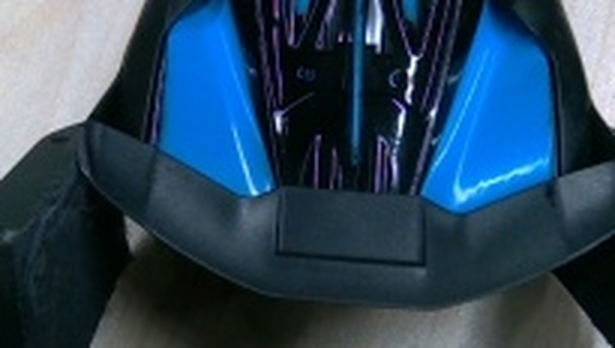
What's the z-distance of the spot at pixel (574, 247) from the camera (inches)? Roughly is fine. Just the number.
3
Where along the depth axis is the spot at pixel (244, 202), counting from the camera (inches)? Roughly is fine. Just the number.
3
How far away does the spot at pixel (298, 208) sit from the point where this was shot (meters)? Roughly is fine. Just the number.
0.07
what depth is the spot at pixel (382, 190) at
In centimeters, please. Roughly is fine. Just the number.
7
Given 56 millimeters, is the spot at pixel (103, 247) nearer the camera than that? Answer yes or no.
no
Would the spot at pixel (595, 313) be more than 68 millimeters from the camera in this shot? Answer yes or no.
yes
